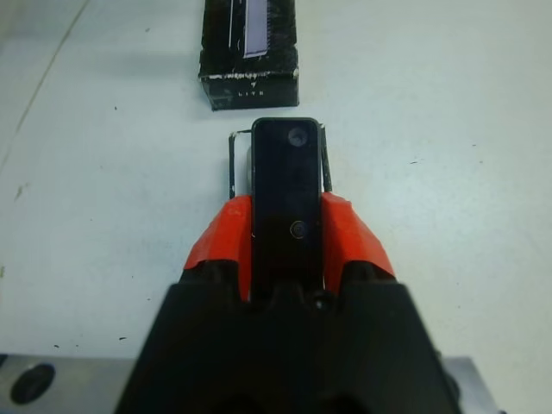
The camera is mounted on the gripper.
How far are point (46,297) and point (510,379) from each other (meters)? A straight line from point (46,297) to point (510,379) would be 0.23m long.
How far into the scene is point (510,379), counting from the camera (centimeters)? The depth of point (510,379) is 12cm.
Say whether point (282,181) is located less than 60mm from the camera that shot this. nope
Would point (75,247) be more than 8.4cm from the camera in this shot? yep
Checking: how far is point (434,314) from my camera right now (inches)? The depth of point (434,314) is 5in.
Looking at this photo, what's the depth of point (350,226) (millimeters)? The estimated depth of point (350,226) from the camera is 92mm.
